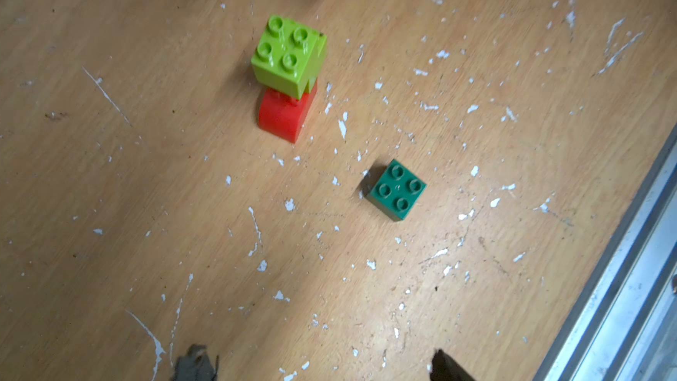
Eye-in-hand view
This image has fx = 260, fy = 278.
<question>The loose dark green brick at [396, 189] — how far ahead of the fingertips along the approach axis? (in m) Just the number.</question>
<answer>0.119</answer>
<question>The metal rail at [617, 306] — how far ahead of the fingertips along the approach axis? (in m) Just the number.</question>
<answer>0.096</answer>
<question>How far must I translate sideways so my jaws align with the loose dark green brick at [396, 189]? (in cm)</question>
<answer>5.9 to the right</answer>
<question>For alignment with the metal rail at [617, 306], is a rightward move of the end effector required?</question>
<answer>yep</answer>
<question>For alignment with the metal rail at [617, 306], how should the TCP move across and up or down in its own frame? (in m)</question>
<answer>0.246 to the right, 0.065 down</answer>
